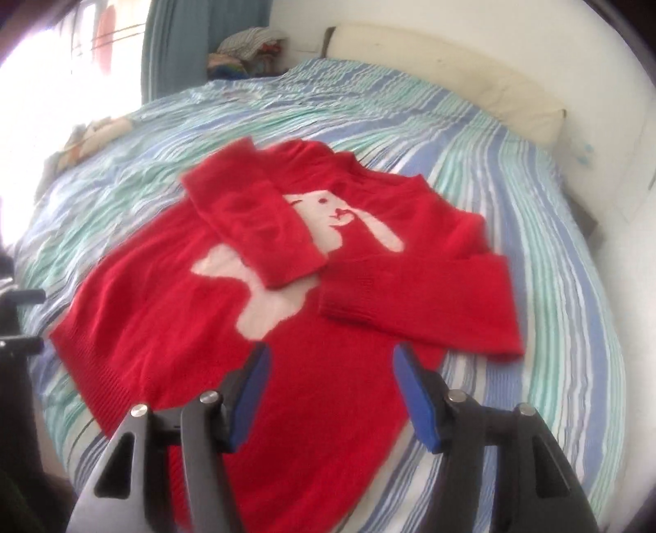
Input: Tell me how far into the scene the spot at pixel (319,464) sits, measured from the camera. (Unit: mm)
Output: ~136 mm
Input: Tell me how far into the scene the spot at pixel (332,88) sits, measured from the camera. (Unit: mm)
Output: ~1014 mm
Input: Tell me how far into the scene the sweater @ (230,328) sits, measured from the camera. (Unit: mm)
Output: ~190 mm
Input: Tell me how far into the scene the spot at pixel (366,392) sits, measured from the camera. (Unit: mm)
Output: ~173 mm
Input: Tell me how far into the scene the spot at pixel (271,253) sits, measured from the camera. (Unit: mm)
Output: ~242 mm
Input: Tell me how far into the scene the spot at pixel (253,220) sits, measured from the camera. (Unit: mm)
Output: ~272 mm
